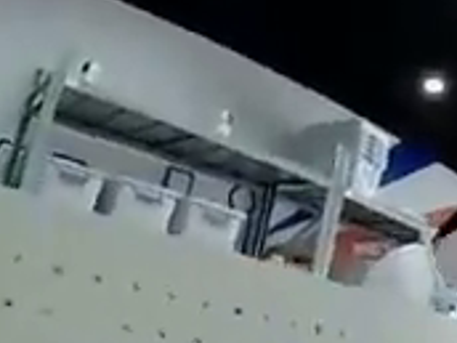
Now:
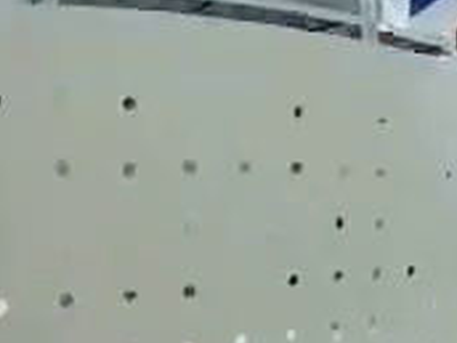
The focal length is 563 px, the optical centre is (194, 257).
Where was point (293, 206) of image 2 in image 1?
out of view
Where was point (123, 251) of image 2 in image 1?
out of view
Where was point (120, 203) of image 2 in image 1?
out of view
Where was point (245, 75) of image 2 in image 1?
[182, 277]
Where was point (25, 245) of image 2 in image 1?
out of view
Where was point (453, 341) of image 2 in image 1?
out of view
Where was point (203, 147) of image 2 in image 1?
[142, 319]
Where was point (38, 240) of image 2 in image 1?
out of view
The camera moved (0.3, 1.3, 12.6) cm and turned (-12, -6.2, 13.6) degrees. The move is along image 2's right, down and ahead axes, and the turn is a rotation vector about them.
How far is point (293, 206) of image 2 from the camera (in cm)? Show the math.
Same point in image 1: out of view, so can't triangulate
Depth ~ 25.0 cm
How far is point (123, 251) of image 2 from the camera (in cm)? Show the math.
Same point in image 1: out of view, so can't triangulate
Depth ~ 22.3 cm
